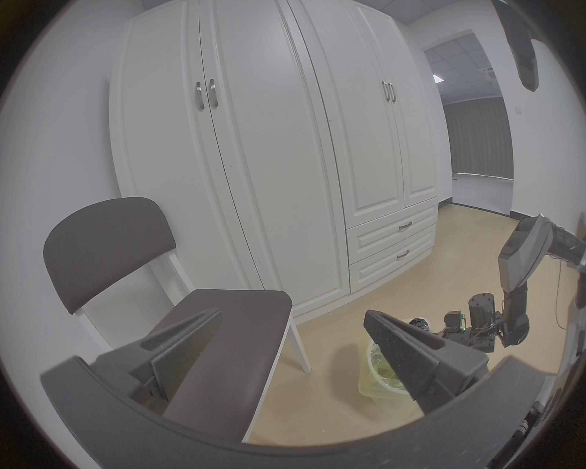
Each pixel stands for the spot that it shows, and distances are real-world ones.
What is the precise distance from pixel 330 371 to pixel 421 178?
3.507 feet

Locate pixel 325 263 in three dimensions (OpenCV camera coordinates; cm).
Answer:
(14.6, 12.4, 68.4)

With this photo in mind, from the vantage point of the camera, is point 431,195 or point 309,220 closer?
point 309,220

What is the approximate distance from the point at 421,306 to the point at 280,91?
1.139 meters

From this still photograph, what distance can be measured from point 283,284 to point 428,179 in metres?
1.029

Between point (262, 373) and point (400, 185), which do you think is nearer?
point (262, 373)

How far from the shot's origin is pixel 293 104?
0.457 m

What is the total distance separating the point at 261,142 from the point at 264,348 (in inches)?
22.11

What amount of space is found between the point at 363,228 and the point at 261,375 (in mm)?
663

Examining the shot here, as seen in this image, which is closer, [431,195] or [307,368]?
[307,368]

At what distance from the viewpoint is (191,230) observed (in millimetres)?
485

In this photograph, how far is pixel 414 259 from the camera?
90.2 cm

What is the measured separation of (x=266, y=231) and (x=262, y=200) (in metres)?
0.110

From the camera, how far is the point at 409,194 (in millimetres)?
724

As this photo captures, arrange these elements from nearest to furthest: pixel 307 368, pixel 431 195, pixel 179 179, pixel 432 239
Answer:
1. pixel 179 179
2. pixel 307 368
3. pixel 431 195
4. pixel 432 239

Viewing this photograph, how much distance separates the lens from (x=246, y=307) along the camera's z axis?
0.362m

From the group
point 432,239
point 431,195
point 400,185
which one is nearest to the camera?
point 400,185

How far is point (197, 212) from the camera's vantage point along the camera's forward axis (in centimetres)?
47.6

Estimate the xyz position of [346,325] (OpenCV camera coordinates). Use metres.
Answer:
(0.266, 0.445, 0.697)

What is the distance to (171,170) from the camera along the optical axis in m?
0.411

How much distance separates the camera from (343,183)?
597 mm

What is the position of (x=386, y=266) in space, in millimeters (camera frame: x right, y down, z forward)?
(540, 177, 818)

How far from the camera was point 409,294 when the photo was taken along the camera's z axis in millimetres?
738
